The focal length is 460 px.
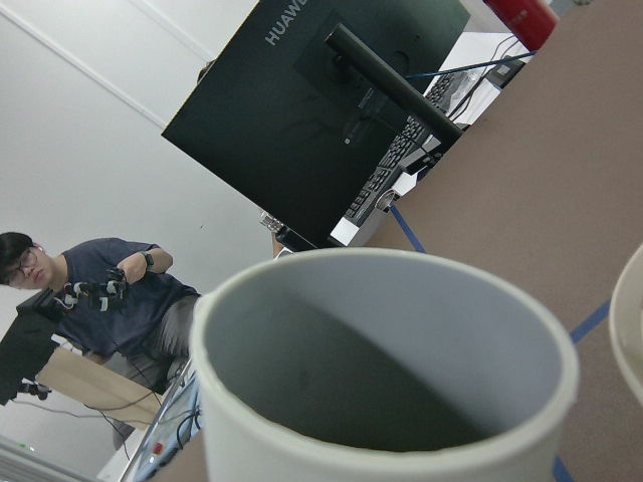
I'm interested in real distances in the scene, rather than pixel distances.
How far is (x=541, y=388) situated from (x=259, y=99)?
683 mm

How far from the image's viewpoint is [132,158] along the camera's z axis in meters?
2.447

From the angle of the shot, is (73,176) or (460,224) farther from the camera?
(73,176)

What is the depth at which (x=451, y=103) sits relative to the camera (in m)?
1.008

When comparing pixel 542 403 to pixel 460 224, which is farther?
pixel 460 224

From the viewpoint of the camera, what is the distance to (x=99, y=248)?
187.5 centimetres

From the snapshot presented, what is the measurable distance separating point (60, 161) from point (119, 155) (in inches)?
11.18

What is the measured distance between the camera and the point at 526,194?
0.489 meters

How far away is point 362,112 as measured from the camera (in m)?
0.799

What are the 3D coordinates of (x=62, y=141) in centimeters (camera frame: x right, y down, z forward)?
(-131.4, -49.8, 234.5)

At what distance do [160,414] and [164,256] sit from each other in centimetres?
72.0

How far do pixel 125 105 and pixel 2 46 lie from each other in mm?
579

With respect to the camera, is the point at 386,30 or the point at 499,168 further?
the point at 386,30

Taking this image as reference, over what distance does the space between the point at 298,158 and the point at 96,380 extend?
1235 millimetres

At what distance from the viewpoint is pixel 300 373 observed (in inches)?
5.73

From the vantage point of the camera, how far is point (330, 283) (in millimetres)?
143

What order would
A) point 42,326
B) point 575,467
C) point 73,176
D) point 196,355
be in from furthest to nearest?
point 73,176 → point 42,326 → point 575,467 → point 196,355

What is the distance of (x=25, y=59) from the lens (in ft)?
7.205

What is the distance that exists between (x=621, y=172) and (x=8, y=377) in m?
1.760

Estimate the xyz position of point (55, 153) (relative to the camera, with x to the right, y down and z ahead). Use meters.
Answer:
(-1.356, -0.439, 2.357)

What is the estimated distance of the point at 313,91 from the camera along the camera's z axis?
761 mm

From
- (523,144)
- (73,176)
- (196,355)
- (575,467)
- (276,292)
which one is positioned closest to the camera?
(196,355)

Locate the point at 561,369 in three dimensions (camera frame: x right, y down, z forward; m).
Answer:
(0.057, 0.031, 0.111)
